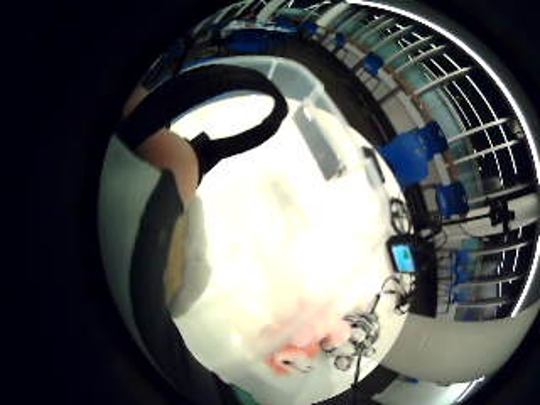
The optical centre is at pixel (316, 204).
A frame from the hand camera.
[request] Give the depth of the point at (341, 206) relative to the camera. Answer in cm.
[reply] About 36.1 cm.
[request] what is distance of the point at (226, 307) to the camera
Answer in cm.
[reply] 15.9 cm, roughly.
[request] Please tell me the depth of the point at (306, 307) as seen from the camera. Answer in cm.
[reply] It's about 23.5 cm away.
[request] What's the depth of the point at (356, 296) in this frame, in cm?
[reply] Somewhere near 31.9 cm.
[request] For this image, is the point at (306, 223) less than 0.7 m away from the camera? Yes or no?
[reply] yes
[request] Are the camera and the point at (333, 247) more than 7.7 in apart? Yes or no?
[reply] yes
